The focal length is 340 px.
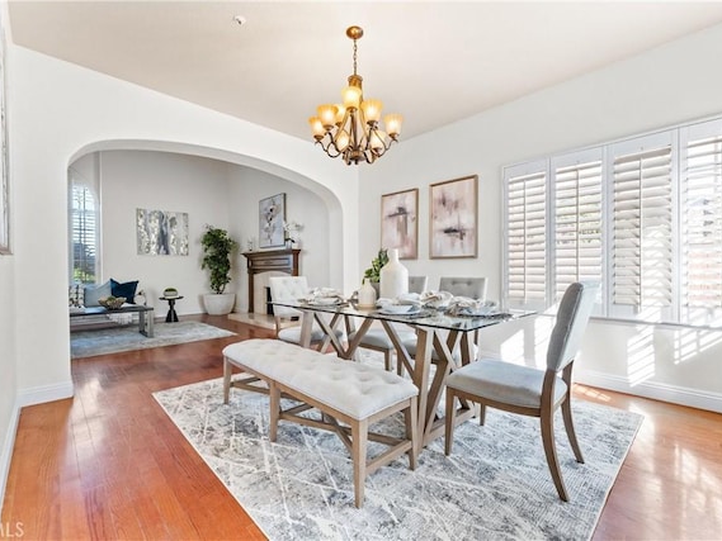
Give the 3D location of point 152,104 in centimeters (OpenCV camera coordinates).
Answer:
(-194, -155, 322)

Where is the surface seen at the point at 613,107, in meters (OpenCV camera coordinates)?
(2.11, -1.37, 2.87)

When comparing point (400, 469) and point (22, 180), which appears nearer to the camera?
point (400, 469)

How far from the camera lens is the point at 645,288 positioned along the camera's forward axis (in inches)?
107

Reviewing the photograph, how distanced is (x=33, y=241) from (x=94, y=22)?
1.62 meters

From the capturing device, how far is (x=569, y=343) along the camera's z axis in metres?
1.56

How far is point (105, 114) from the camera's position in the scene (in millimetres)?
2949

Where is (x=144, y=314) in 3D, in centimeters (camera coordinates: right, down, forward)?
(-330, 68, 525)

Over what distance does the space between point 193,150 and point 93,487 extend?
311 cm

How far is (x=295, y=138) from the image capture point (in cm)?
437

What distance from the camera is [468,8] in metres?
2.22

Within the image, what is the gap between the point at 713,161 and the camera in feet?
7.92

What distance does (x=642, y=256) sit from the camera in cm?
270

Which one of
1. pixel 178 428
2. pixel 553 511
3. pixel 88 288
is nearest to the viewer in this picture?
pixel 553 511

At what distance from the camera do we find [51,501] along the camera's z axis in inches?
59.3

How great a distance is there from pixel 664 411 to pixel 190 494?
10.1 ft

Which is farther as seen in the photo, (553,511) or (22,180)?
(22,180)

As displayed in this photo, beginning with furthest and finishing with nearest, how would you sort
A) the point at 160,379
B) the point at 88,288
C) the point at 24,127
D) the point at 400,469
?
the point at 88,288
the point at 160,379
the point at 24,127
the point at 400,469

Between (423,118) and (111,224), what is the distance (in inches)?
234

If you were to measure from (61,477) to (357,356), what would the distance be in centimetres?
198

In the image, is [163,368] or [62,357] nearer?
[62,357]

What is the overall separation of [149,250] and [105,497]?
6.21 metres

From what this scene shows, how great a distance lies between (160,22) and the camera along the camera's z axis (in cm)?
234
